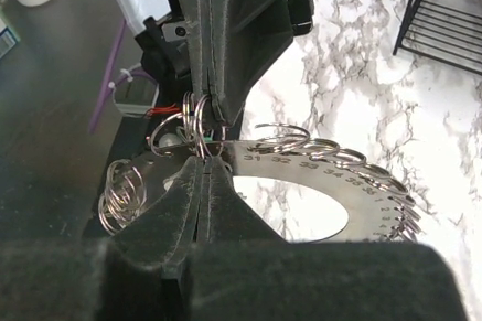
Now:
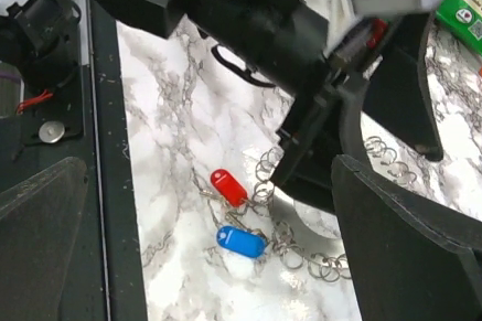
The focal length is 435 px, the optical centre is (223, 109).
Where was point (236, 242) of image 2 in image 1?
hidden
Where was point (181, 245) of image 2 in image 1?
hidden
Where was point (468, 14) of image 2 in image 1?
out of view
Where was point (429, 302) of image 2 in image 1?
on the gripper
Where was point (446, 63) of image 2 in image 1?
out of view
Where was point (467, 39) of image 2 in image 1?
out of view
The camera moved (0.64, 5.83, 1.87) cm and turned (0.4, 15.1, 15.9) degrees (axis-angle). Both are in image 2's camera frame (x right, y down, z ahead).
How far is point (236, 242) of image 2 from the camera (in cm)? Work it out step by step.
Same point in image 1: hidden, so can't triangulate
Depth ≈ 41.7 cm
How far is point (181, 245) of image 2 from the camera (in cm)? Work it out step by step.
Same point in image 1: hidden, so can't triangulate
Depth ≈ 42.8 cm
